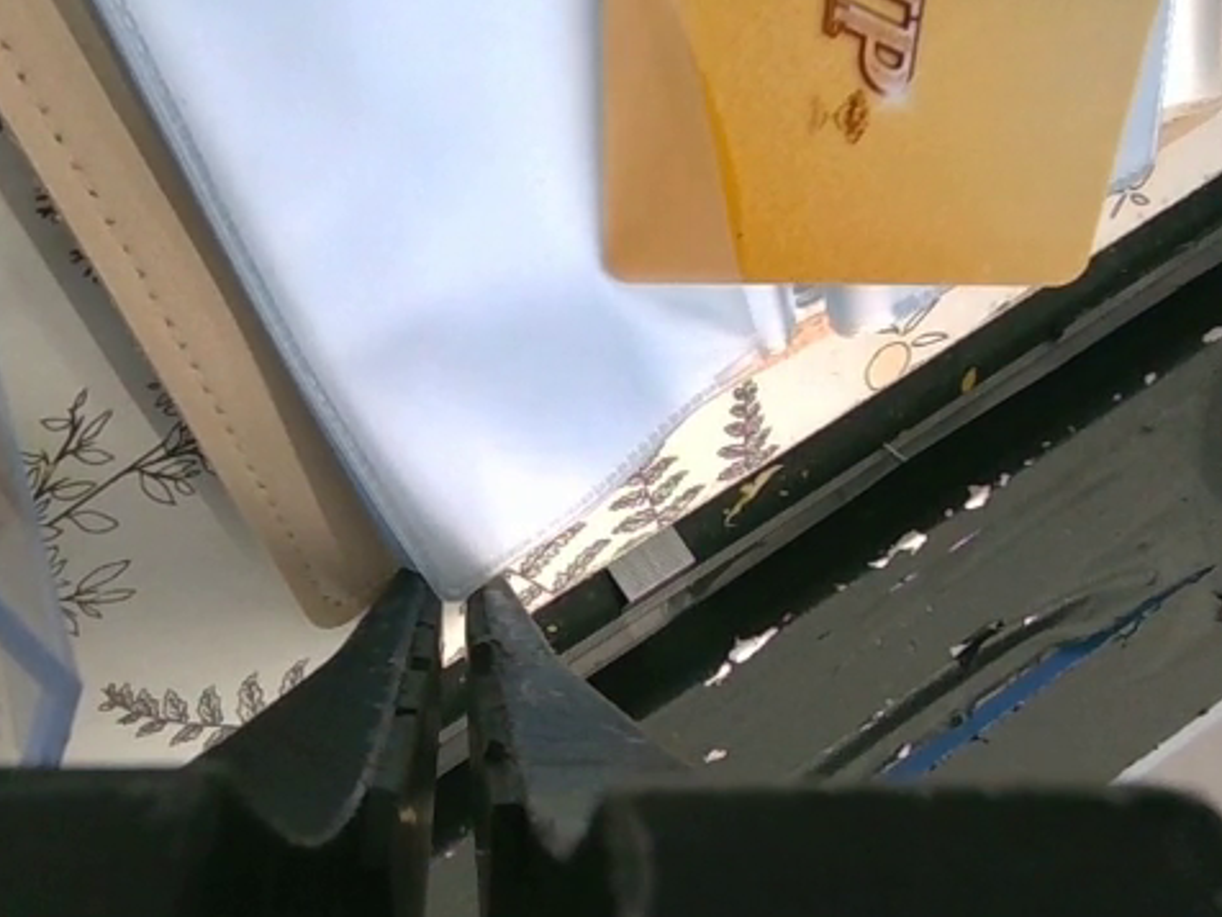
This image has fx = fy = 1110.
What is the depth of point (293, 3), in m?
0.103
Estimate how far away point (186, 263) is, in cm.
11.5
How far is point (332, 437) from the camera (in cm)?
12.9
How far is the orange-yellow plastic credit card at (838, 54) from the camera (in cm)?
11.4
